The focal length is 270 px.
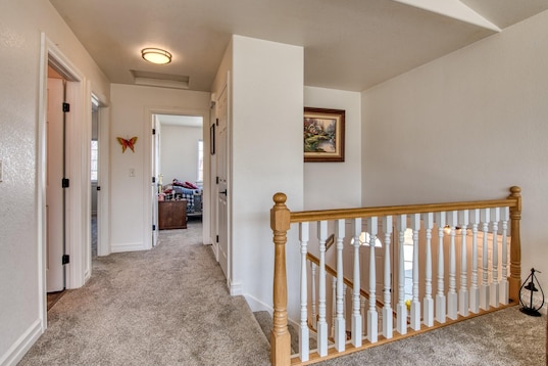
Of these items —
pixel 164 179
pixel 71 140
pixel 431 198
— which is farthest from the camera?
pixel 164 179

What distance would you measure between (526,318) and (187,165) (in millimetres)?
7268

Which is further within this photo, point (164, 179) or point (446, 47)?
point (164, 179)

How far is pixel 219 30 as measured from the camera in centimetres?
231

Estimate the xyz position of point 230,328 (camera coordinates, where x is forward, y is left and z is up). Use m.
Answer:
(1.92, 0.31, -1.02)

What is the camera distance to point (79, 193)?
8.29 ft

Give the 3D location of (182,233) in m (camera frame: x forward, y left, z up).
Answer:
(4.92, 1.67, -0.91)

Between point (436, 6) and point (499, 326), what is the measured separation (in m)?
2.40

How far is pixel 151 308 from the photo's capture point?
2194 mm

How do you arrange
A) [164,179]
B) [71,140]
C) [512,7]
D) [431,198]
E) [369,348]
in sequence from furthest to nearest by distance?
[164,179], [431,198], [71,140], [512,7], [369,348]

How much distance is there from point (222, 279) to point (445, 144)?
2726 millimetres

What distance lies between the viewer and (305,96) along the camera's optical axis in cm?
393

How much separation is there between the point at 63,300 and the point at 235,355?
1.71 metres

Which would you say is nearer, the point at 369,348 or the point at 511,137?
the point at 369,348

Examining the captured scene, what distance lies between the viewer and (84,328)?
1.90 metres

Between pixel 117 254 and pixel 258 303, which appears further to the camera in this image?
pixel 117 254

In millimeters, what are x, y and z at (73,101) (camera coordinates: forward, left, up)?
(2529, 1899, 771)

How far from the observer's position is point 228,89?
2.56m

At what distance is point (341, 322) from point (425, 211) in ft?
3.03

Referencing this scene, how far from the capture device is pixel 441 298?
1.98 meters

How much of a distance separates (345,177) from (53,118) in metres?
3.58

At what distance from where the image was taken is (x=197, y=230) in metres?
5.19

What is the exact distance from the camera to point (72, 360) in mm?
1579
